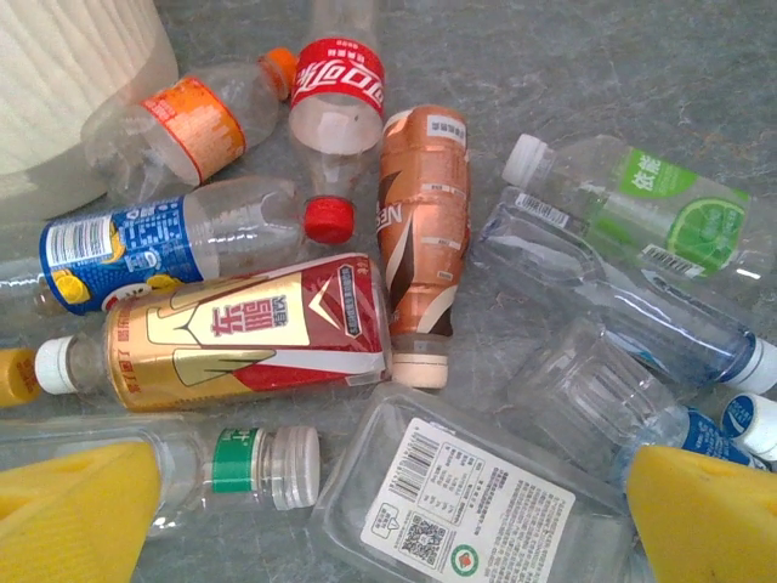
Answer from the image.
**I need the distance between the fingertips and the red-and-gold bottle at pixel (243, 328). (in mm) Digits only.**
160

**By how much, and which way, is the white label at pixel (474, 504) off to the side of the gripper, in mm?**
37 right

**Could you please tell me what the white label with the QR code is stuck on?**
The white label with the QR code is on a clear plastic tray.

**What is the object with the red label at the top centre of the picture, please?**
A clear plastic cola bottle

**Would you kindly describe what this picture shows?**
Several empty plastic drink bottles and a clear plastic tray lie on a grey surface, with two yellow gripper fingertips at the bottom corners.

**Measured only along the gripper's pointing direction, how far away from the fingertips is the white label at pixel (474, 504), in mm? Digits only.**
86

